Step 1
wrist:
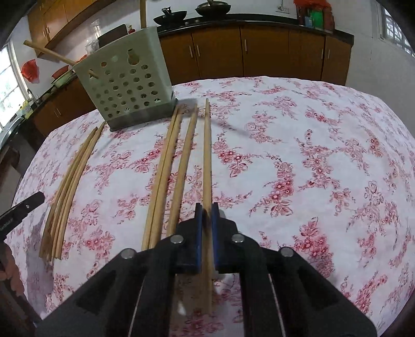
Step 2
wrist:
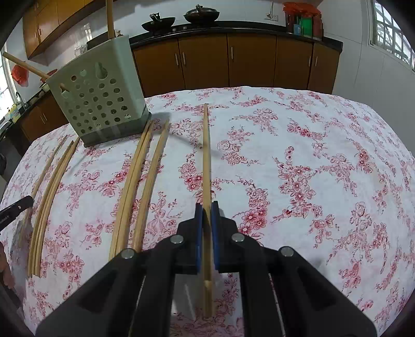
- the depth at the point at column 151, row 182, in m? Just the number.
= 0.157
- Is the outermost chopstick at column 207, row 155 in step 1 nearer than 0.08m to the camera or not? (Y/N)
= N
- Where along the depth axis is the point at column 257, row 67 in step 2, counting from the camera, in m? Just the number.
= 1.101
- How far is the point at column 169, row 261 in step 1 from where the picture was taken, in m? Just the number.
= 0.062
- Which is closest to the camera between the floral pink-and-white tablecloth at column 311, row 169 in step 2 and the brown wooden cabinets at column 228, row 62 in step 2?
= floral pink-and-white tablecloth
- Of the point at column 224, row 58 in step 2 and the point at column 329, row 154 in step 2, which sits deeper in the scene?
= point at column 224, row 58 in step 2
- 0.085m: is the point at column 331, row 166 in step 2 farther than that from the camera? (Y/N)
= Y
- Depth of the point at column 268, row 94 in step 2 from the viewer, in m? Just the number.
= 0.277
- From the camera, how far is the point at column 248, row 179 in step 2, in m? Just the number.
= 0.150
